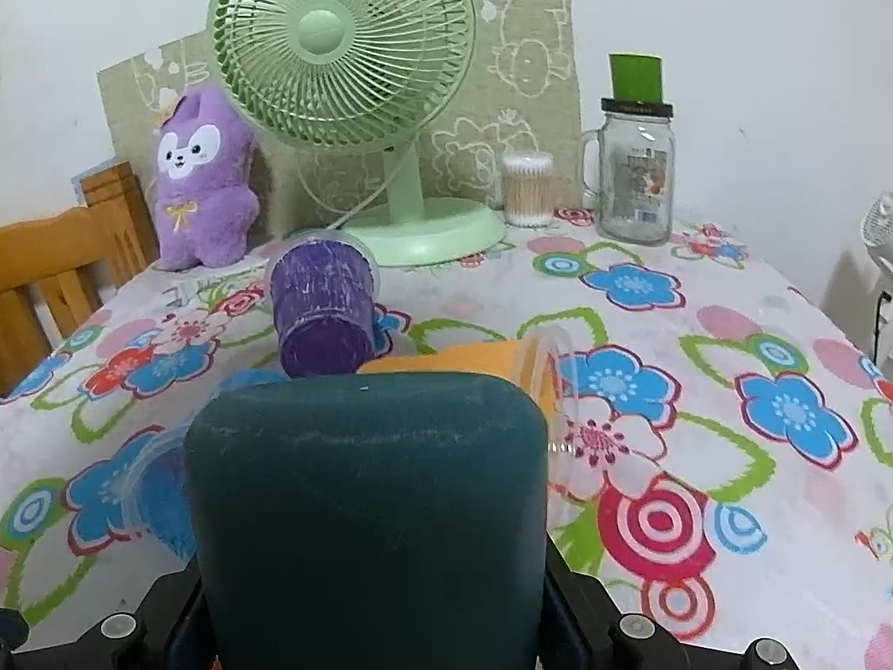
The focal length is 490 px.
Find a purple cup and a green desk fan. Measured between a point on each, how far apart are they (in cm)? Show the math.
Purple cup: at (322, 280), depth: about 27.5 cm
Green desk fan: at (343, 14), depth: about 27.1 cm
Offset across the image: about 21.0 cm
Depth offset = 27.5 - 27.1 = 0.4 cm
Distance = sqrt(offset across the image^2 + depth offset^2) = sqrt(21.0^2 + 0.4^2) = 21.0 cm
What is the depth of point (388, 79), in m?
0.308
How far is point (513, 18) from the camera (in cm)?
41.6
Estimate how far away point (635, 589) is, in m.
0.154
